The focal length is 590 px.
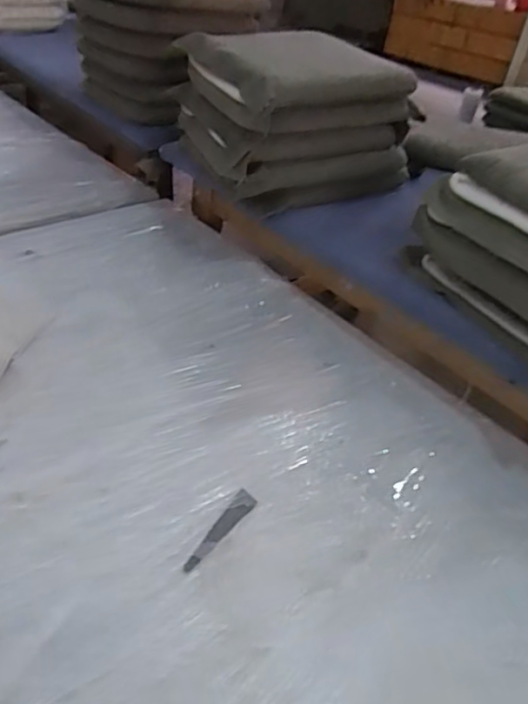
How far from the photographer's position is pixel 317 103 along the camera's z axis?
127.5cm

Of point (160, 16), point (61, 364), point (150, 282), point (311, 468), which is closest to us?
point (311, 468)

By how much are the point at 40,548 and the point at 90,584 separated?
0.299 feet

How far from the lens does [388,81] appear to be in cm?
130.7

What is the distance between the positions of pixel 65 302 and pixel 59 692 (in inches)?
29.91

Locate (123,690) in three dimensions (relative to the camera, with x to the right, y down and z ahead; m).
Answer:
(-0.159, 0.377, 0.675)

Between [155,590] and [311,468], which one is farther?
[311,468]

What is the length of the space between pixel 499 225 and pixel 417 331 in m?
0.281

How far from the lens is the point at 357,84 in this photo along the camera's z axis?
128.3 centimetres

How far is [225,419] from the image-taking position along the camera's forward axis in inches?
40.52

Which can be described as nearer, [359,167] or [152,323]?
[152,323]

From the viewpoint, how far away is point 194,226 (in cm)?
162.4

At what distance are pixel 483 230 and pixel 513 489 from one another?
43.9cm

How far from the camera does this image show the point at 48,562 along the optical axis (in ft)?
2.562

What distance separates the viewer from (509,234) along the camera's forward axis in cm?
103.9

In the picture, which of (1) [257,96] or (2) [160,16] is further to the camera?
(2) [160,16]

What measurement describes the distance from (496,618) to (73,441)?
651mm

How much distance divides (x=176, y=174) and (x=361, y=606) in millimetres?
1296

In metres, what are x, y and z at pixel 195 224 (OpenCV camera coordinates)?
(-0.196, -0.363, 1.643)

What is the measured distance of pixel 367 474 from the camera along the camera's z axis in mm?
964

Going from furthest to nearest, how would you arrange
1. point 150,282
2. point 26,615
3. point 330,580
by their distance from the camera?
point 150,282
point 330,580
point 26,615

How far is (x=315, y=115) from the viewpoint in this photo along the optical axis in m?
1.289

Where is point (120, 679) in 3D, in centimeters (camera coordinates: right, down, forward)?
(-16.5, 37.0, 68.3)
